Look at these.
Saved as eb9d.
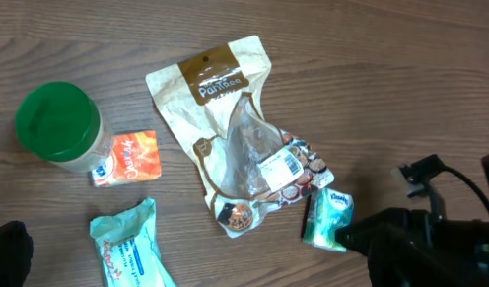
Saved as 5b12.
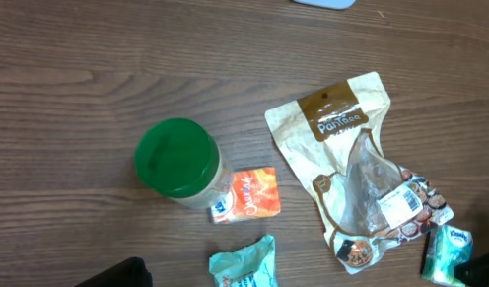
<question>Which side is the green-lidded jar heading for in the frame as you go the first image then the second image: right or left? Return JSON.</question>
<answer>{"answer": "right"}</answer>
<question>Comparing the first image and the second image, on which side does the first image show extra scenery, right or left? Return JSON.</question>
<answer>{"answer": "right"}</answer>
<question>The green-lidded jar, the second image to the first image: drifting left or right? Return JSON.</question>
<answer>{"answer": "left"}</answer>
